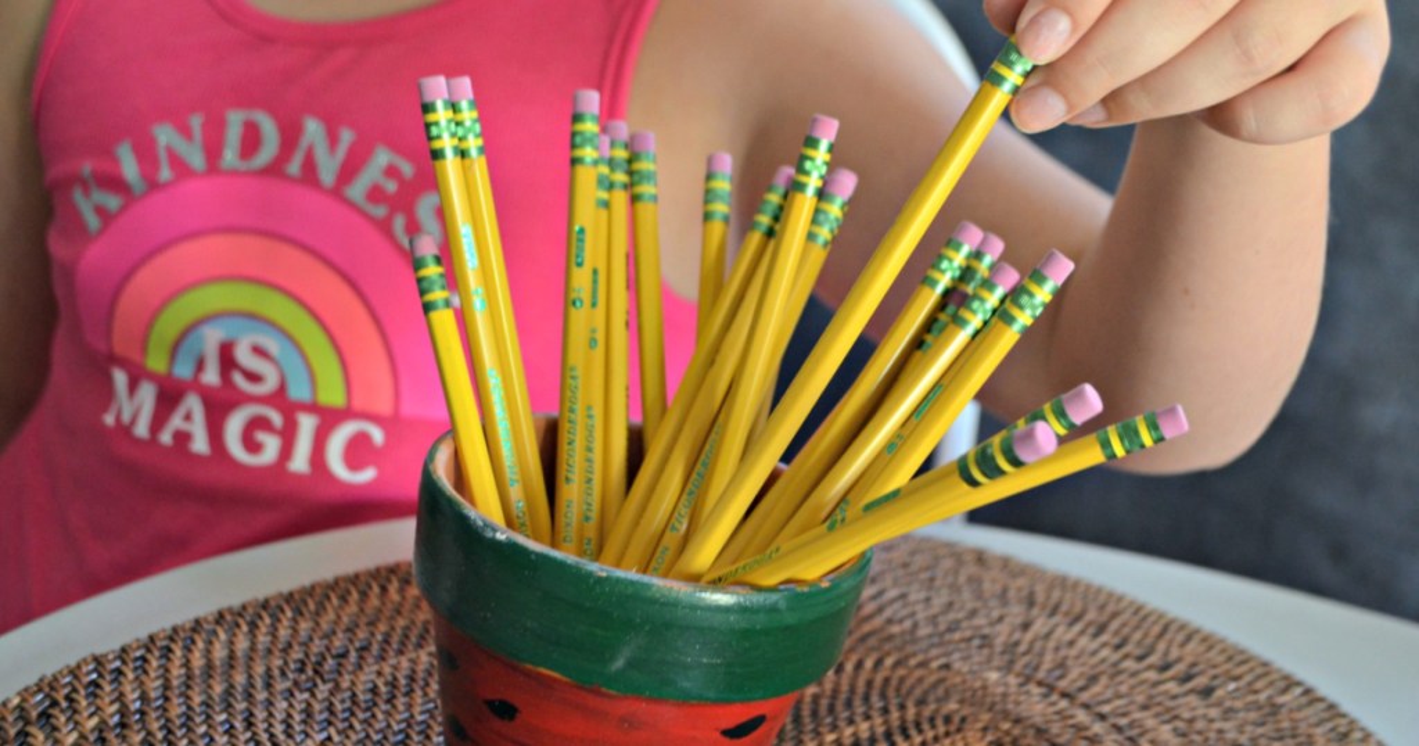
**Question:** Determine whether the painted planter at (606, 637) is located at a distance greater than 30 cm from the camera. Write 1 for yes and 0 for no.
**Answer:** 1

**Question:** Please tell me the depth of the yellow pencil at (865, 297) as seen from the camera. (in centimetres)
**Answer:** 46.4 cm.

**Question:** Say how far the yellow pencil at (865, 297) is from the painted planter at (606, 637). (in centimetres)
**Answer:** 9.7 cm.

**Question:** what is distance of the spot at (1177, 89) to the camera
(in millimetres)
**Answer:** 482 mm.

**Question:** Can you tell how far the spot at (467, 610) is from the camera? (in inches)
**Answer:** 18.0 in.

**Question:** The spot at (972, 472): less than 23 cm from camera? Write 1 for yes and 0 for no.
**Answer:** 0

